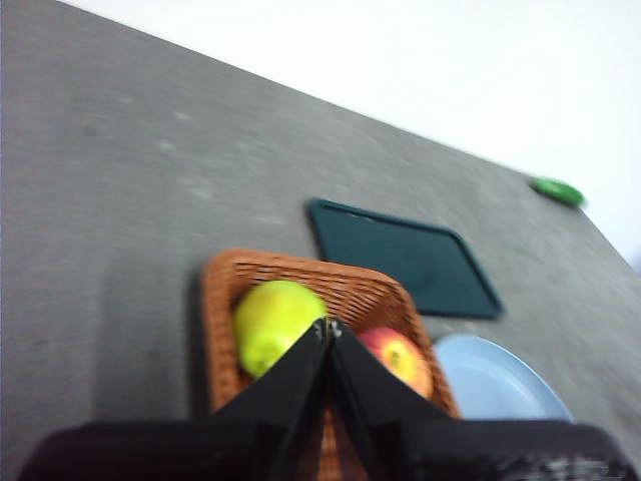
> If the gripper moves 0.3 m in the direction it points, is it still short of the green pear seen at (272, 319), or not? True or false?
False.
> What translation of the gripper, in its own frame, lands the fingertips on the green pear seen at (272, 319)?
The gripper should go 0.038 m to the left, 0.088 m down and 0.159 m forward.
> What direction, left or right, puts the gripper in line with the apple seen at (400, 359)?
Looks like right.
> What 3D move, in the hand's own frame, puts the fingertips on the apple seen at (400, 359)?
The hand-frame displacement from the fingertips to the apple seen at (400, 359) is 0.053 m to the right, 0.129 m down and 0.171 m forward.
